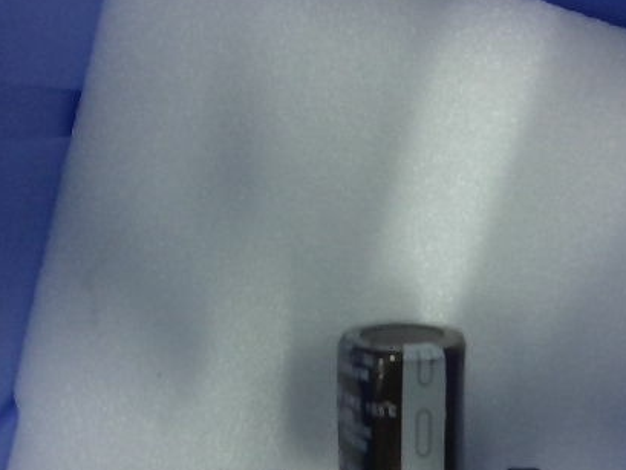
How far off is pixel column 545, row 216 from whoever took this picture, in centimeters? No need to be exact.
Looks like 20 cm.
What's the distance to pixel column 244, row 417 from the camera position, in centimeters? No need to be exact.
It's about 21 cm away.
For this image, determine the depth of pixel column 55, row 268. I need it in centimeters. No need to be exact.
Close to 21 cm.
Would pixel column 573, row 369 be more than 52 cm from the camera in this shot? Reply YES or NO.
NO.
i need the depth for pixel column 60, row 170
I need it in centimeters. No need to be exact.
I'd say 20 cm.
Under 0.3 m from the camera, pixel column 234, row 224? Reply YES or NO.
YES.
